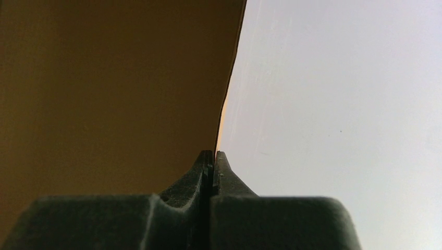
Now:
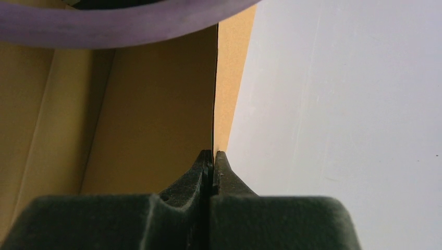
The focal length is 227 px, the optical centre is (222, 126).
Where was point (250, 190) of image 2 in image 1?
on the gripper
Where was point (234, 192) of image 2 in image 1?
on the gripper
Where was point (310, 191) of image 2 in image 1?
[244, 164]
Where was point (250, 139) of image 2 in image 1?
hidden
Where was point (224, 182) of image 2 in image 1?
on the gripper
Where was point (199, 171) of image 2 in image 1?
on the gripper
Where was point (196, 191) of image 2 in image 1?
on the gripper
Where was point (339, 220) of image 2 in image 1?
on the gripper
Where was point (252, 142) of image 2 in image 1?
hidden
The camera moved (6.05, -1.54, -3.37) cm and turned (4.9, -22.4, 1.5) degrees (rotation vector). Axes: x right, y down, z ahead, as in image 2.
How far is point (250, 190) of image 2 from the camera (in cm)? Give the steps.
In image 1: it moves with the camera, so can't triangulate
Depth by eye ≈ 8.2 cm
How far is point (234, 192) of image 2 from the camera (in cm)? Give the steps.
In image 1: it moves with the camera, so can't triangulate
Depth by eye ≈ 7.9 cm
